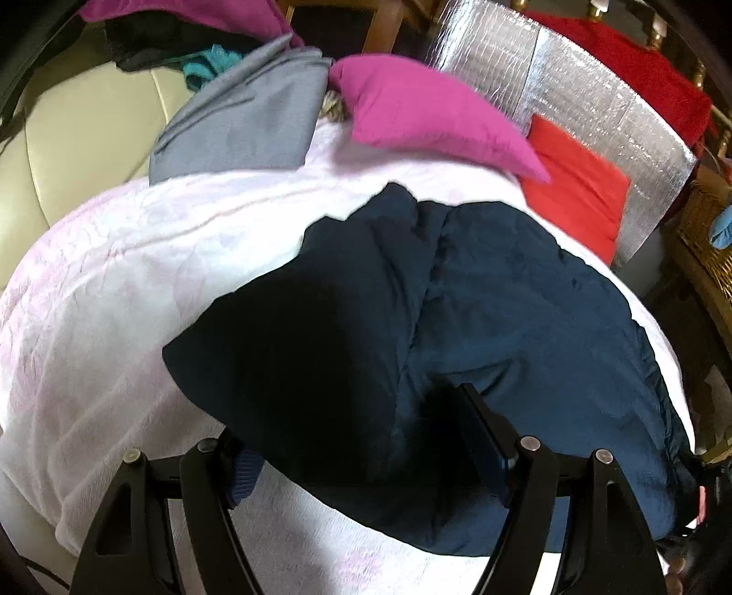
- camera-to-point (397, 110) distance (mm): 308
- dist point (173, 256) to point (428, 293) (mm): 232
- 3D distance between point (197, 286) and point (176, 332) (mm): 48
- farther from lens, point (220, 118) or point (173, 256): point (220, 118)
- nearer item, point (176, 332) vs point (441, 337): point (441, 337)
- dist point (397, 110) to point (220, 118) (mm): 273
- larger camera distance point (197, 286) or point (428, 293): point (197, 286)
